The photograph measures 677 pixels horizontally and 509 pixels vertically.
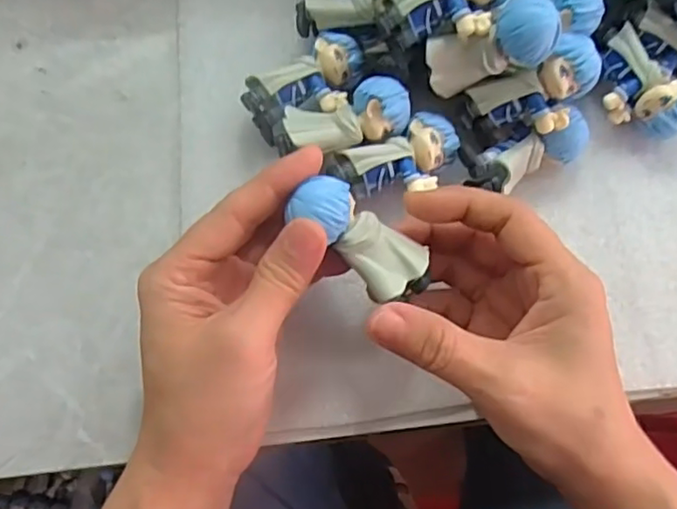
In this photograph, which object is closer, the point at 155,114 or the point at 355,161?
the point at 355,161

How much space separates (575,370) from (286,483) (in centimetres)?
28.5

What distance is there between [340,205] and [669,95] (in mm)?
175

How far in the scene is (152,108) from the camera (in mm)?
318

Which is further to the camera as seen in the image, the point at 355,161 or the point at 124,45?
the point at 124,45

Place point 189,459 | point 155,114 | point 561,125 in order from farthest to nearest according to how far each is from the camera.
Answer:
point 155,114 → point 561,125 → point 189,459

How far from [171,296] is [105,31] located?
184 mm

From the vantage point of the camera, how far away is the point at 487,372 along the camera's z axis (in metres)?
0.221

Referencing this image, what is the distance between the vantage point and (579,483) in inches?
9.04

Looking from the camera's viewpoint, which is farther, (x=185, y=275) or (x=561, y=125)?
(x=561, y=125)

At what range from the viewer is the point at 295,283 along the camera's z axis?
230 mm

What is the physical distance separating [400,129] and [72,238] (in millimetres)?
163

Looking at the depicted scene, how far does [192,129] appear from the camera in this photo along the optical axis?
31.1 cm

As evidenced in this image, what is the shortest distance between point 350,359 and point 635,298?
0.441 feet

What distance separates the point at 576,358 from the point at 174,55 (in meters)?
0.243

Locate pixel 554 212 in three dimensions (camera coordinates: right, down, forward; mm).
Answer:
(104, -20, 304)

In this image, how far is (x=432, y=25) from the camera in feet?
0.901

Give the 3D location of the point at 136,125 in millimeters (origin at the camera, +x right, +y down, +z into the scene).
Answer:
(-101, -65, 316)

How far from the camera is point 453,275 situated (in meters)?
0.271

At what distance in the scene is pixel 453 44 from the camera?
0.276 metres

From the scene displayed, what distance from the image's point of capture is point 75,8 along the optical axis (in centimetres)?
34.2

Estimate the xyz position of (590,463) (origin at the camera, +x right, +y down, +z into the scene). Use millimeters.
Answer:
(89, 74, 223)

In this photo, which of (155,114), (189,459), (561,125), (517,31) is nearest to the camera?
(189,459)
